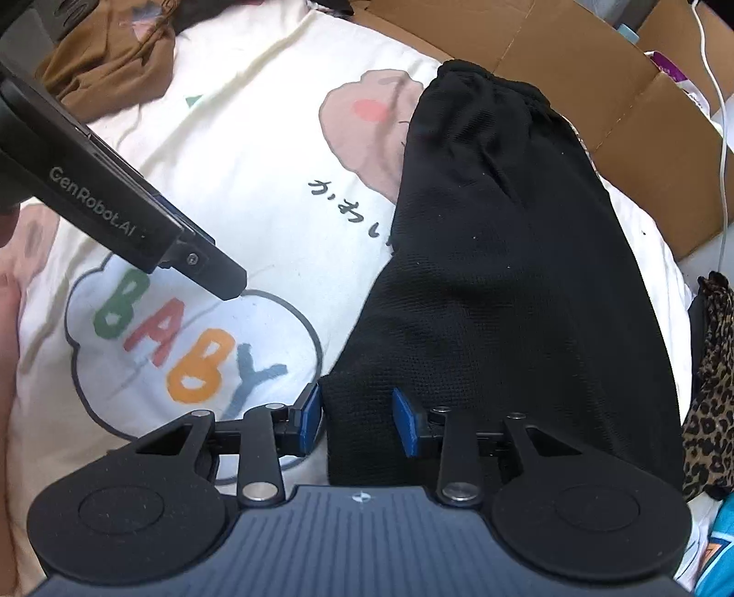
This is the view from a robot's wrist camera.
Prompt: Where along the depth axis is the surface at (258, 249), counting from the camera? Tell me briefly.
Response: About 0.217 metres from the camera.

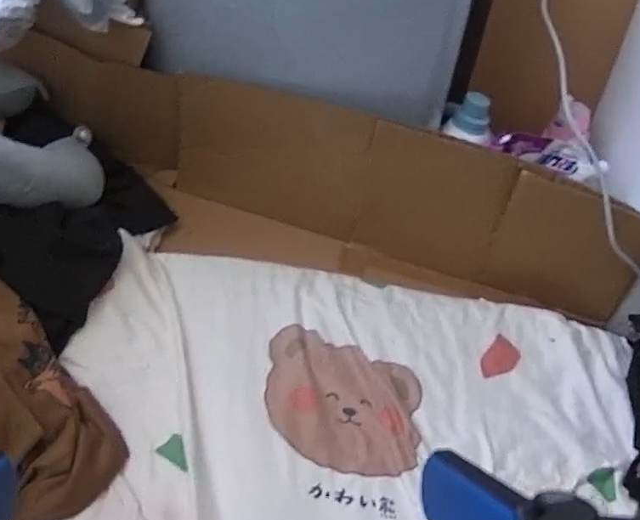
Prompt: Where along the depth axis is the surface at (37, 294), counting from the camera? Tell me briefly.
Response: About 0.677 metres from the camera.

